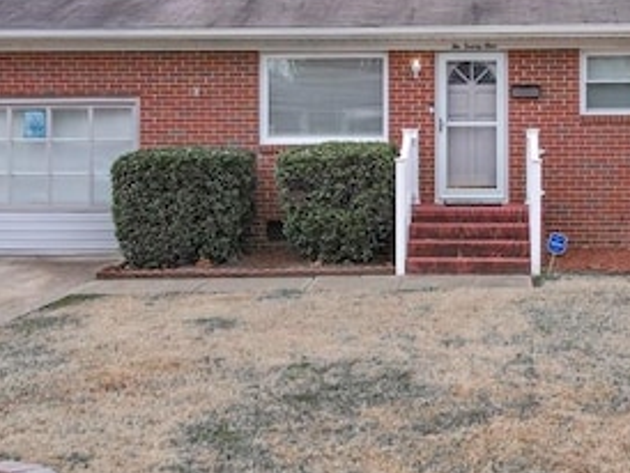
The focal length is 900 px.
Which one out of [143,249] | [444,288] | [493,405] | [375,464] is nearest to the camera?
[375,464]

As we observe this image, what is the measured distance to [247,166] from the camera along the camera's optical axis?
10395mm

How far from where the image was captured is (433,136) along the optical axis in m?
10.6

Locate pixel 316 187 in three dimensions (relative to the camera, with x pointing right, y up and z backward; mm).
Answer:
(29, 541, -9856)

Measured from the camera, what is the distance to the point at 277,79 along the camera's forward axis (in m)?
11.0

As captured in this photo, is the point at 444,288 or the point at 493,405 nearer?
the point at 493,405

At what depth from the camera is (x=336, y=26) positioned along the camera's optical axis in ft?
34.3

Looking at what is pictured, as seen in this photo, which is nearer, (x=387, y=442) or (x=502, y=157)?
(x=387, y=442)

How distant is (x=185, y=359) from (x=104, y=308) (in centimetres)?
220

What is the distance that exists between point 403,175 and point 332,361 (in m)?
3.90

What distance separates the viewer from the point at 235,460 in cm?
435

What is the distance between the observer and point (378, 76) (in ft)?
35.4

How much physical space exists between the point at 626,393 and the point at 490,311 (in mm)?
2435

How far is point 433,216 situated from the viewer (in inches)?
395

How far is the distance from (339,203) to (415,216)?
873mm

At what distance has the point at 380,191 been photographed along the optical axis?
972 cm

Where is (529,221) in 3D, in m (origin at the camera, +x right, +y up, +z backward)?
(2.26, 0.15, -9.30)

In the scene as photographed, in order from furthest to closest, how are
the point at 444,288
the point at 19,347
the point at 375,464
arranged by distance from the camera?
1. the point at 444,288
2. the point at 19,347
3. the point at 375,464

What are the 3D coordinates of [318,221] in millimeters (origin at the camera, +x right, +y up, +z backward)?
(56, 169, -9823)

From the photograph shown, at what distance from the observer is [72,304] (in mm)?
8627

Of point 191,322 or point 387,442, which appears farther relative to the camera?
point 191,322

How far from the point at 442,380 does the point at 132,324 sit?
3.00m

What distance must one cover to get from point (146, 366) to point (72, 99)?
6.16m
